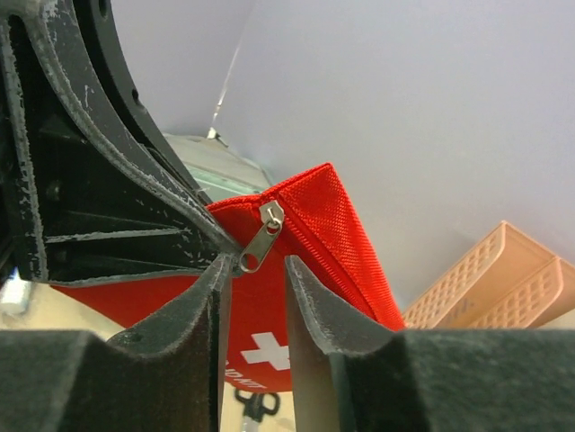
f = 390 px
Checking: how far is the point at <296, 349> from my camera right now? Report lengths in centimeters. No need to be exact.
10 cm.
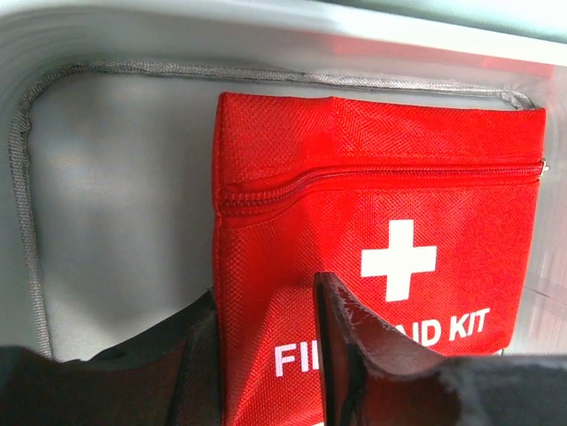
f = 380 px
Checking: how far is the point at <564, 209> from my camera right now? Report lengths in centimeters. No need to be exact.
19 cm.
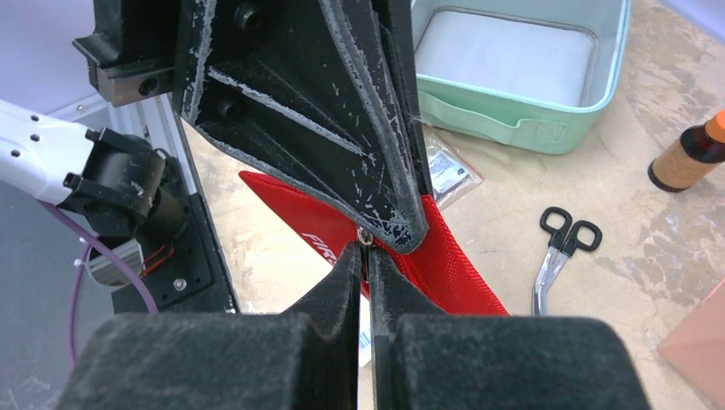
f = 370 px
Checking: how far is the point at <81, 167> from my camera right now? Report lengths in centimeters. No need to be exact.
32 cm.
